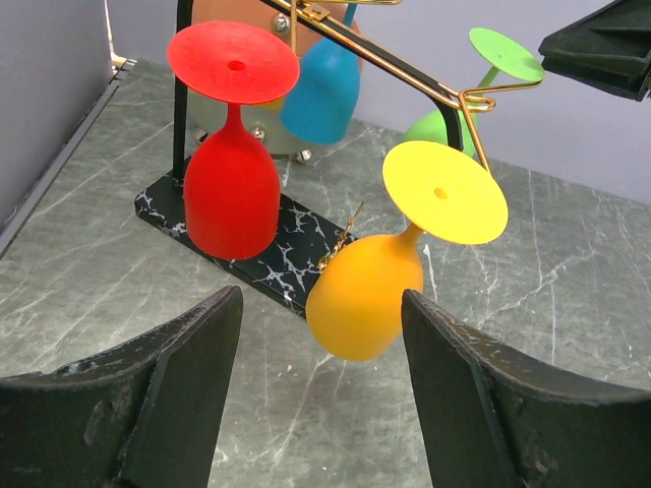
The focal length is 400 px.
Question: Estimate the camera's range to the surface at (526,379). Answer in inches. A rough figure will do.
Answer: 3 in

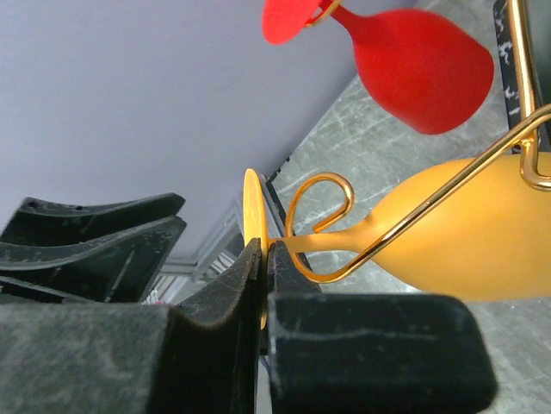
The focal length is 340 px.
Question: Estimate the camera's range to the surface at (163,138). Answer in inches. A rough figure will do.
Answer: 21 in

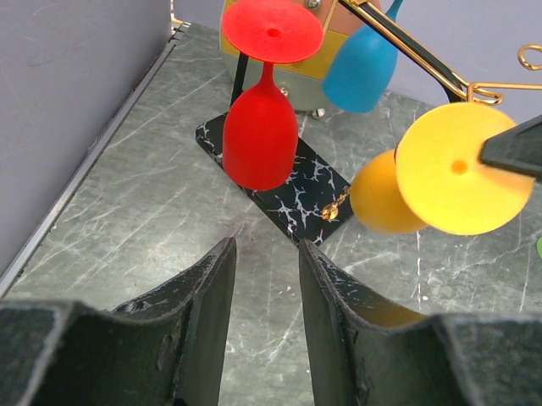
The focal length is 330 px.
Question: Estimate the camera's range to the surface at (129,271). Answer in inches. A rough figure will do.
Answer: 16 in

